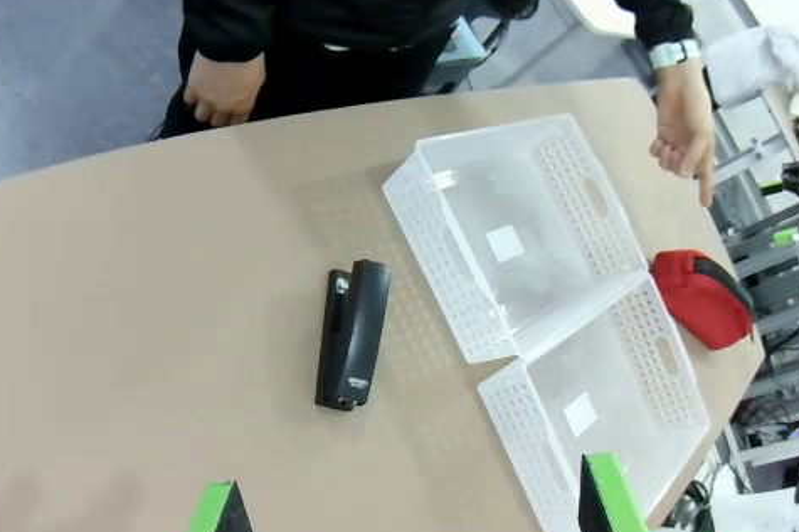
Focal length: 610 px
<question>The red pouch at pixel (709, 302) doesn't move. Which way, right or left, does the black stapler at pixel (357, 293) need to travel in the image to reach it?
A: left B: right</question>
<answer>B</answer>
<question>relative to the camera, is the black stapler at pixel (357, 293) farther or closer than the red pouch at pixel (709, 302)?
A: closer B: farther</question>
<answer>A</answer>
